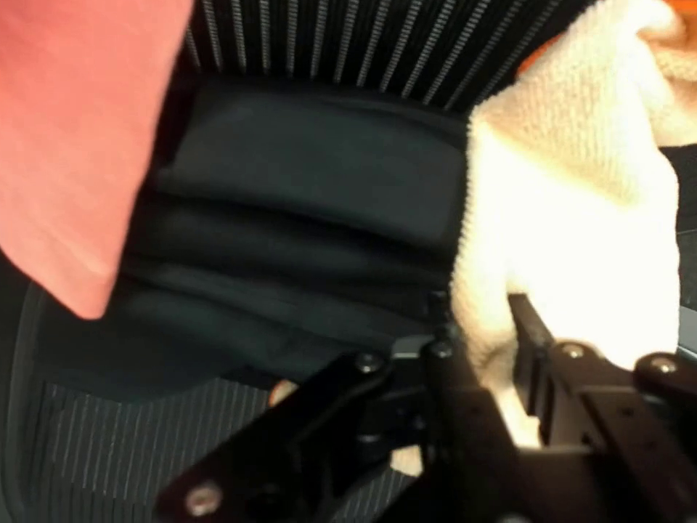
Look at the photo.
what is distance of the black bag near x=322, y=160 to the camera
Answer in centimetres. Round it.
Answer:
14
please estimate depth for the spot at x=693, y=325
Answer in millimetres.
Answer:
701
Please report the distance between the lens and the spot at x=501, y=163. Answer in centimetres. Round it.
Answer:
15
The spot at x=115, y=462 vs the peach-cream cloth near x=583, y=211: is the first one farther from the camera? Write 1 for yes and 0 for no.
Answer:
1
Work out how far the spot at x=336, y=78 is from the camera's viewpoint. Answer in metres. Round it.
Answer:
0.20
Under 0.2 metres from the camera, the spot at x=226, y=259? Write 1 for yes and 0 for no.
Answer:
1
